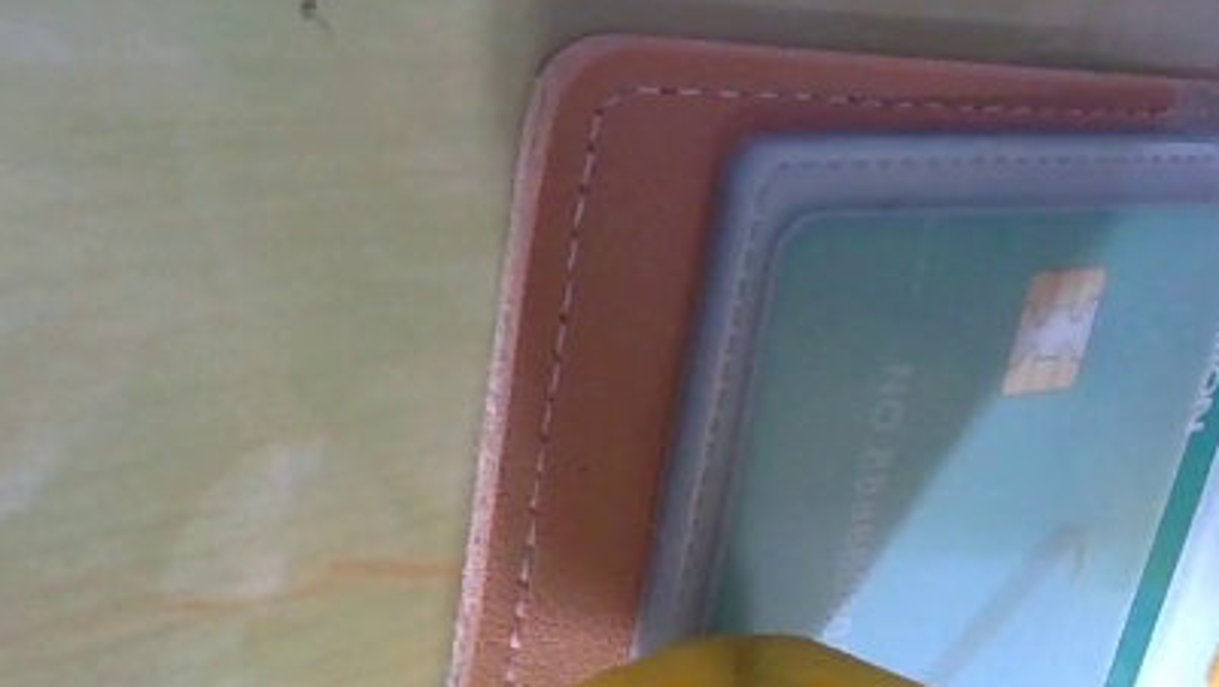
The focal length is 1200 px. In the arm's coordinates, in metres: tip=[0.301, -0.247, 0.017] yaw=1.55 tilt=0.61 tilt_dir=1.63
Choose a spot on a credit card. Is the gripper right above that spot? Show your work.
Credit card: at (974, 433)
Where the gripper would land: (743, 624)
Error right in the picture ≈ 0.024 m
Error up in the picture ≈ 0.009 m
Picture right, in the arm's axes = (cos(yaw), sin(yaw)) = (cos(1.55), sin(1.55)) = (0.021, 1.000)
Picture up, in the arm's axes = (-sin(yaw), cos(yaw)) = (-1.000, 0.021)
Move = error right × picture right + error up × picture up = 0.024 × (0.021, 1.000) + 0.009 × (-1.000, 0.021) = (-0.008, 0.024) m
New position = tip + move = (0.301, -0.247) + (-0.008, 0.024) = (0.293, -0.223) m
Length of the move = √((-0.008)² + 0.024²) = 0.025 m
Lined up (within 0.02 m)? 0.025 ≥ 0.02, so no
